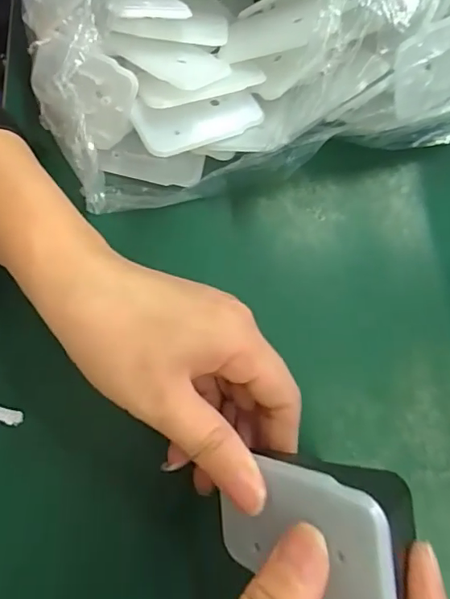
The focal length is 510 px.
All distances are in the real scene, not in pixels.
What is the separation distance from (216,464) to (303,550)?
38 mm

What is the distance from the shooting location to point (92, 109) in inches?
10.27

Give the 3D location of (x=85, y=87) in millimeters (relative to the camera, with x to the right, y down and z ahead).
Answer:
(-76, -116, 254)

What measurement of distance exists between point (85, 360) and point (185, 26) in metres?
0.19

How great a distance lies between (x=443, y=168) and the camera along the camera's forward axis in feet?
0.98

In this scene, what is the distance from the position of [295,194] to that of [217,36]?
99 mm

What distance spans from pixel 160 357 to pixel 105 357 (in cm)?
2.1

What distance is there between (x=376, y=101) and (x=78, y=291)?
0.556 feet

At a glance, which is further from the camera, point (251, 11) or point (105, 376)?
point (251, 11)

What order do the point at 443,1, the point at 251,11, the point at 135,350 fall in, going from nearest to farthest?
the point at 135,350
the point at 443,1
the point at 251,11

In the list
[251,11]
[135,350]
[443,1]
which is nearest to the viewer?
[135,350]

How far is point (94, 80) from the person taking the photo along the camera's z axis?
247mm

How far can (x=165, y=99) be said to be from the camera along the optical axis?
0.25m

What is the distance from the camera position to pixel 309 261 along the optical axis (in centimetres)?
29.9

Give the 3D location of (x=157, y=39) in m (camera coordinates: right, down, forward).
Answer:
(-0.037, -0.146, 0.260)

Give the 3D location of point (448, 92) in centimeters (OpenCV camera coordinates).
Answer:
(11.0, -10.5, 25.7)

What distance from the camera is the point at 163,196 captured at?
28.7 centimetres

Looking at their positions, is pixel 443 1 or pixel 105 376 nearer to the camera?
pixel 105 376

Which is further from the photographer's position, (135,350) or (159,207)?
(159,207)

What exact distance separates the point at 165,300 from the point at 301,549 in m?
0.09

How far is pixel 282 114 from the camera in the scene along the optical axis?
0.856 ft

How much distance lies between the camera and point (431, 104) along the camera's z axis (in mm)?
258

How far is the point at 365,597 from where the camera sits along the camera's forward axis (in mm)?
195
